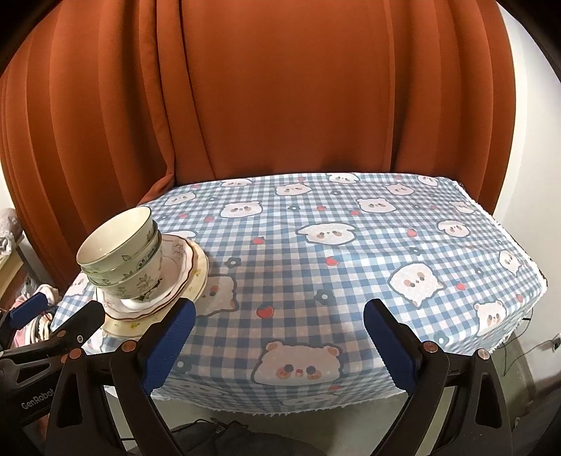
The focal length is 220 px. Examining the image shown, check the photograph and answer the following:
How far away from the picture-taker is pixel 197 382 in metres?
0.214

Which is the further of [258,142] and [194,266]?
[258,142]

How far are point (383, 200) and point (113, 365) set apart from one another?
60.4 cm

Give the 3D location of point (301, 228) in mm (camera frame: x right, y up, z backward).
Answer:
(44, 24, -431)

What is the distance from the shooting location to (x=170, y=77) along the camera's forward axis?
42.0 cm

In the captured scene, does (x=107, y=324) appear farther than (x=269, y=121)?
No

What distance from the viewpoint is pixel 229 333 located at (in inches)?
9.98

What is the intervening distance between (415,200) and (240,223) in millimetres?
488

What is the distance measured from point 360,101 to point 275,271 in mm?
557

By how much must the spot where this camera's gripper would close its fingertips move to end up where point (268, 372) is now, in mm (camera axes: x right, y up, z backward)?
(-13, -111, -80)

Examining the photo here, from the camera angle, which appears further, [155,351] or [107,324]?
[107,324]

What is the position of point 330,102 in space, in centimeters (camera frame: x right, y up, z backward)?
(15.2, 40.5, -53.0)

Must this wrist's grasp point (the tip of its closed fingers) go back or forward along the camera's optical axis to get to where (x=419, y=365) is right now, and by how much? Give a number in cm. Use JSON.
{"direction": "back", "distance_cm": 7.1}

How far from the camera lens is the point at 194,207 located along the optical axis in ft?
1.767

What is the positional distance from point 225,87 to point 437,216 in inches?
26.46

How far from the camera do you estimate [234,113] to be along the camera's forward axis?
1.777 ft

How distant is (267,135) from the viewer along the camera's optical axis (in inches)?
23.42

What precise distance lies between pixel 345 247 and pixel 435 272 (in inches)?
7.01

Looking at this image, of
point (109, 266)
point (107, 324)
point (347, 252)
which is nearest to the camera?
point (109, 266)

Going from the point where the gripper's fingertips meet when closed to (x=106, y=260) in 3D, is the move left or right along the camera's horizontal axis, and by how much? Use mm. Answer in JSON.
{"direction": "left", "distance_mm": 185}

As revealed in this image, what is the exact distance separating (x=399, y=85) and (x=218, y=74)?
556mm

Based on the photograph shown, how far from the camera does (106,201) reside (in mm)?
607

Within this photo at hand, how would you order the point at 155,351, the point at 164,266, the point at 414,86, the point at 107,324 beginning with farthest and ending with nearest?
1. the point at 414,86
2. the point at 164,266
3. the point at 107,324
4. the point at 155,351

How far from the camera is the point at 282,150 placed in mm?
629

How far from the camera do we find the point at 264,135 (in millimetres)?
593

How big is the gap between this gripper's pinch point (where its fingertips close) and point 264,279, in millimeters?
202

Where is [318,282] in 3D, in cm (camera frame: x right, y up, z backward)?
(5.9, -6.2, -31.6)
